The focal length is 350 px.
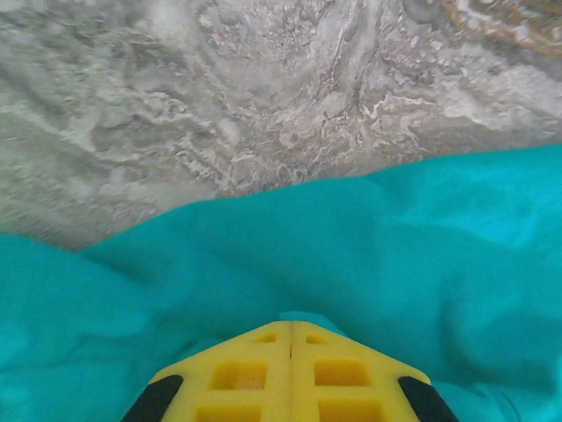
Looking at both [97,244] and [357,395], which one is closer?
[357,395]

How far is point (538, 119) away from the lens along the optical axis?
0.415 ft

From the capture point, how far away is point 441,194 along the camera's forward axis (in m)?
0.117

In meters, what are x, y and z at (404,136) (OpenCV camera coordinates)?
(0.044, -0.028, 0.128)

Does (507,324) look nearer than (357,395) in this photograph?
No

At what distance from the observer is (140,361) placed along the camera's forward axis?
110mm

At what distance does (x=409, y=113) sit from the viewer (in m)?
0.128

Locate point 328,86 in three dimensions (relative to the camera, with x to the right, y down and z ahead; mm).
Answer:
(16, -46, 128)

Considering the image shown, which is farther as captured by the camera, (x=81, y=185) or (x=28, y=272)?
(x=81, y=185)

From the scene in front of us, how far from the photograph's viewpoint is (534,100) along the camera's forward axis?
0.414 feet

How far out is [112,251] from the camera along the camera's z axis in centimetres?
12.4

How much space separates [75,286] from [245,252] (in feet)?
0.178

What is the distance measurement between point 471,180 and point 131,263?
12.1 centimetres

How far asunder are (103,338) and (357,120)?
0.372 feet

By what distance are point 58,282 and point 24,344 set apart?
0.022 m

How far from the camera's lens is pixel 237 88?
5.07 inches

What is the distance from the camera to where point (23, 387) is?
109mm

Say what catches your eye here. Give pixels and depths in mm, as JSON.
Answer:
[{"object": "teal shirt", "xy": [369, 255], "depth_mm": 116}]
